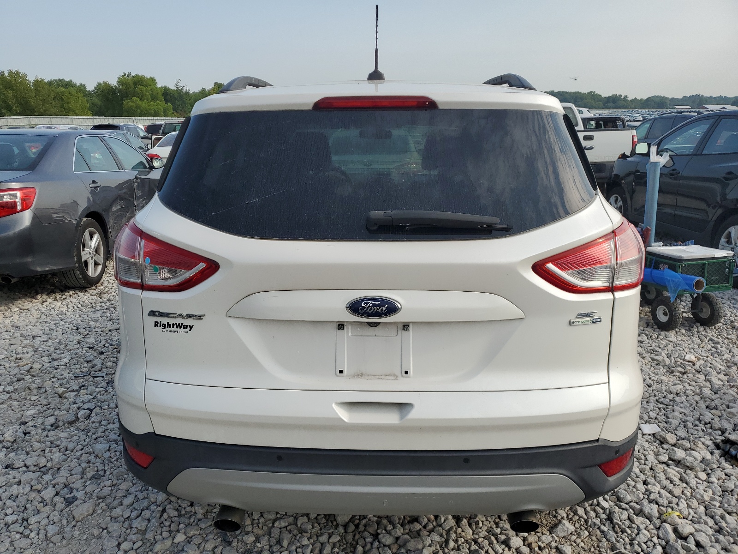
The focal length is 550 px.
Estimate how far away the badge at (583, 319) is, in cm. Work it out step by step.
Edge pixels: (569, 320), (601, 317)
Physical span: about 9.0 cm
Apparent span = sqrt((601 - 569)^2 + (320 - 317)^2) = 32 px
Distance from the camera = focal length * physical span / apparent span = 550 * 9.0 / 32 = 154.7 cm
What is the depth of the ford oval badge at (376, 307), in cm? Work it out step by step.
Edge pixels: (345, 307), (401, 307)
Physical span: about 14.7 cm
Apparent span = 401 - 345 = 56 px
Distance from the camera = focal length * physical span / apparent span = 550 * 14.7 / 56 = 144.4 cm
